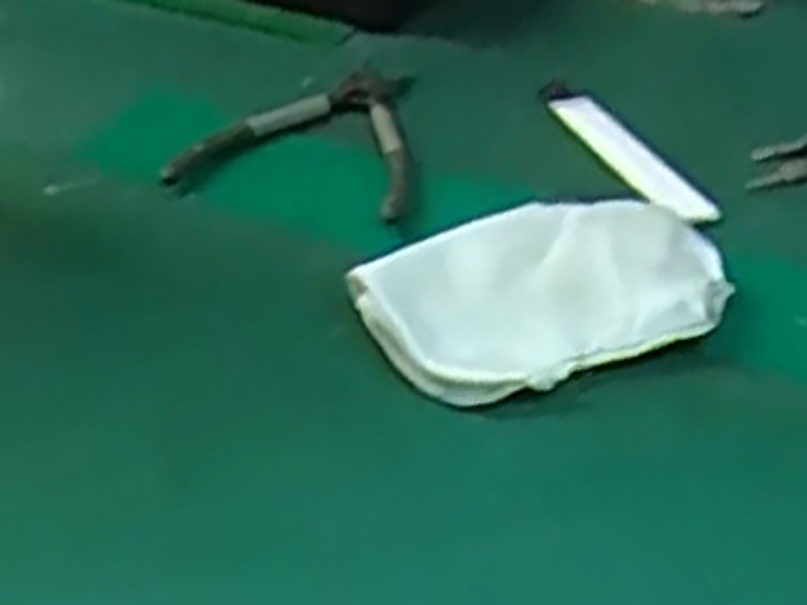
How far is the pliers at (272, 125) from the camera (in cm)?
65.4
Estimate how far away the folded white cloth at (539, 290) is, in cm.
53.6
